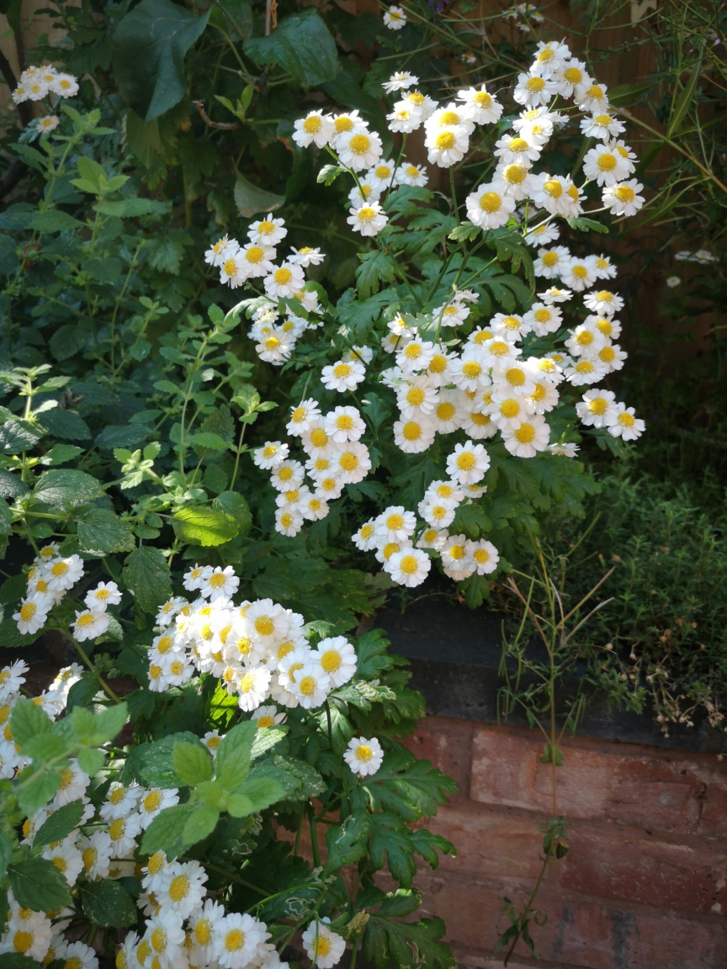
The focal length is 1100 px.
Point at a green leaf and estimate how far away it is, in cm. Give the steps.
Pixel: (298, 49)
Edges: (246, 40), (337, 57)
Apparent span = sqrt((337 - 246)^2 + (57 - 40)^2) = 93 px
Real span ≈ 7.1 cm
Distance = focal length * real span / apparent span = 1100 * 7.1 / 93 = 84.0 cm
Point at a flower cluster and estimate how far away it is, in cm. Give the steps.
Pixel: (243, 648)
Edges: (158, 618), (350, 678)
Apparent span = sqrt((350 - 158)^2 + (678 - 618)^2) = 201 px
Real span ≈ 11.5 cm
Distance = focal length * real span / apparent span = 1100 * 11.5 / 201 = 62.9 cm
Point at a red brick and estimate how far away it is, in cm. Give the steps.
Pixel: (445, 749)
Edges: (426, 718), (468, 796)
Apparent span = sqrt((468 - 426)^2 + (796 - 718)^2) = 89 px
Real span ≈ 6.6 cm
Distance = focal length * real span / apparent span = 1100 * 6.6 / 89 = 81.6 cm
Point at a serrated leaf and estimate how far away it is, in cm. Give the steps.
Pixel: (39, 885)
Edges: (7, 866), (70, 904)
Apparent span = sqrt((70 - 7)^2 + (904 - 866)^2) = 74 px
Real span ≈ 3.8 cm
Distance = focal length * real span / apparent span = 1100 * 3.8 / 74 = 56.5 cm
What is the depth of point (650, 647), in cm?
81.7
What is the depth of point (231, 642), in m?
0.63
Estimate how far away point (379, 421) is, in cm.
77.6
